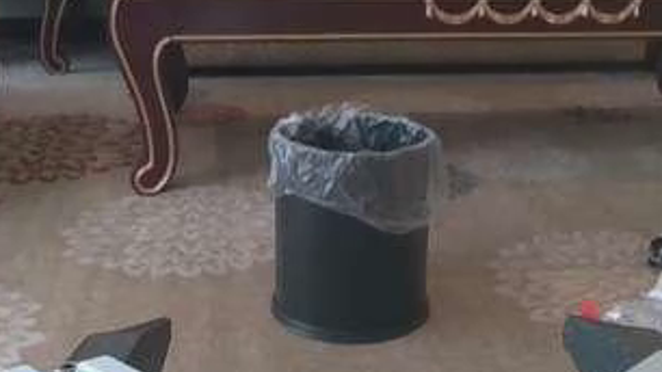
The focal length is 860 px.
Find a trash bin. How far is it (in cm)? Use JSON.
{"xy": [353, 171], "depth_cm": 105.9}
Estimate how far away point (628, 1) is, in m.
1.735
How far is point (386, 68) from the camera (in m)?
2.906
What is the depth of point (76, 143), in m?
2.040
